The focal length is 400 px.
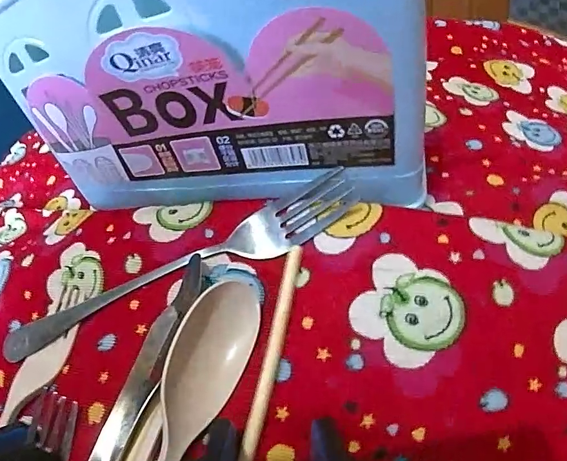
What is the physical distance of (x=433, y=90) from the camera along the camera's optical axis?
0.24 m

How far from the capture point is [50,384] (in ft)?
0.46

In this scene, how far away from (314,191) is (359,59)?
0.06 meters

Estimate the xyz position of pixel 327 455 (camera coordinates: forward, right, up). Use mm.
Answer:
(89, 12, -57)

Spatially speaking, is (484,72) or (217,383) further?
(484,72)

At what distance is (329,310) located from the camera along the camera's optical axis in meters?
0.14

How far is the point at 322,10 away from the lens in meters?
0.11

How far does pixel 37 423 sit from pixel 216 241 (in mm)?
110

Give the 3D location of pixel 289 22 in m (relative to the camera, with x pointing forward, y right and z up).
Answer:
(0.116, 0.002, 0.068)

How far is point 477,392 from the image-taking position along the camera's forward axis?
0.10 m

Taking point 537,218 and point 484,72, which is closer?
point 537,218

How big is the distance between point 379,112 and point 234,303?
87mm

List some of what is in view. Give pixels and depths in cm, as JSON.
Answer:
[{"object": "smiley-handled steel fork", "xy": [132, 286], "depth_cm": 15.7}, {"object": "wooden chopstick", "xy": [262, 379], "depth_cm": 12.3}, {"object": "small steel fork", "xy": [53, 418], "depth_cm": 12.8}, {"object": "beige spoon", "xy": [211, 359], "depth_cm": 12.7}, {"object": "red smiley-print cloth", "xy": [527, 334], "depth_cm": 11.1}]

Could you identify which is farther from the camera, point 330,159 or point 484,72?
point 484,72

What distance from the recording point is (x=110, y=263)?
0.545 ft

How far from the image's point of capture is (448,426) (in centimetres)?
10.1

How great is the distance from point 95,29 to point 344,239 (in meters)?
0.12

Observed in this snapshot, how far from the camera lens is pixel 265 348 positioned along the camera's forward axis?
0.432 feet
